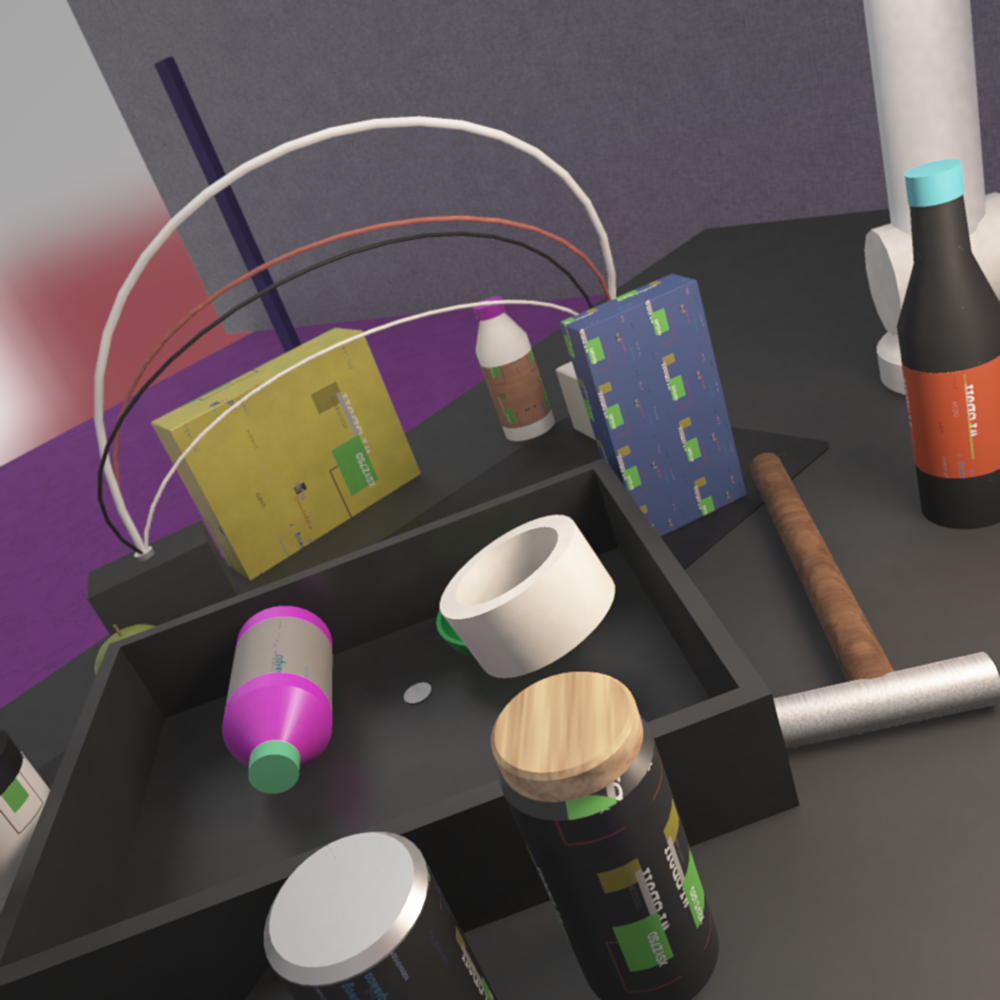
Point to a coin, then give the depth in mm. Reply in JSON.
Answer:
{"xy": [418, 693], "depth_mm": 638}

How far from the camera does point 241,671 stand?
61.2 cm

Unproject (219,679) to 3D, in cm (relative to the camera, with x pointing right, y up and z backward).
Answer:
(-21.6, -13.9, -71.2)

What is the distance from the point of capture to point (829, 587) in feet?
1.845

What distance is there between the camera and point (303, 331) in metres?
4.986

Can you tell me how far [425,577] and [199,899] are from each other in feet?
1.020

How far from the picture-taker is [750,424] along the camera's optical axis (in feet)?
2.752

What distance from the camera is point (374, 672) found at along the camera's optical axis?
0.681 m

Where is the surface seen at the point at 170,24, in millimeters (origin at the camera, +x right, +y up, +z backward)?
(-1579, 2279, -4423)

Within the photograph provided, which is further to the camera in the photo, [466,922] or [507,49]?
[507,49]

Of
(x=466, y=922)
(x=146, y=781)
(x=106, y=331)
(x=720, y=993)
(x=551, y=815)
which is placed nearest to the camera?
(x=551, y=815)

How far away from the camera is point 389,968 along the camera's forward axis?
1.066 feet

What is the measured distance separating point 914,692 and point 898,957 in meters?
0.135

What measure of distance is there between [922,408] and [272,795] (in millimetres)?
485

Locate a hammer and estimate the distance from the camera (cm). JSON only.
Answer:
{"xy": [856, 643], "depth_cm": 51.3}

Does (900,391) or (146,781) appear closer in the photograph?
(146,781)

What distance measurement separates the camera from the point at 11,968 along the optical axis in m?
0.435

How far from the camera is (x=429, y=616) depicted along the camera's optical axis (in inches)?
28.32

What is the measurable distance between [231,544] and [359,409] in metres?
0.182
